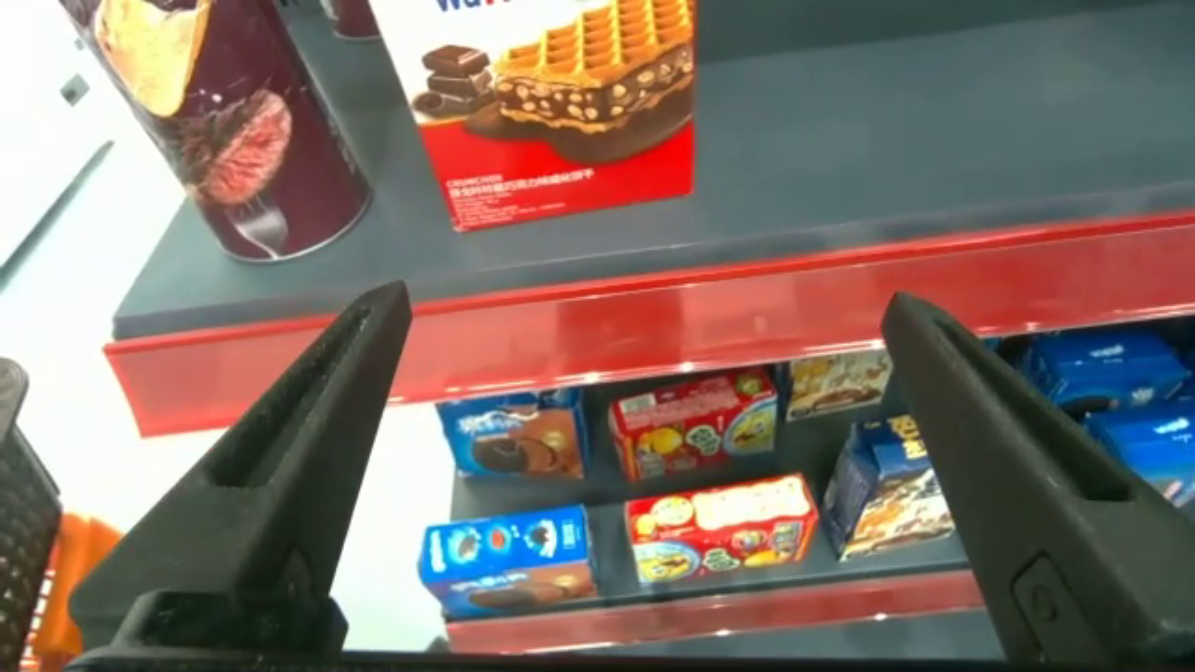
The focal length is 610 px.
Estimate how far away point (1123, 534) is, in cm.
7.2
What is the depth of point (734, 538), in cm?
47.2
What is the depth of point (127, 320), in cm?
22.7
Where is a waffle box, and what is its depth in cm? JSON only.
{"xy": [546, 81], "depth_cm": 18.9}
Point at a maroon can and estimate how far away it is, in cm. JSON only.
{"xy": [200, 62], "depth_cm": 17.8}
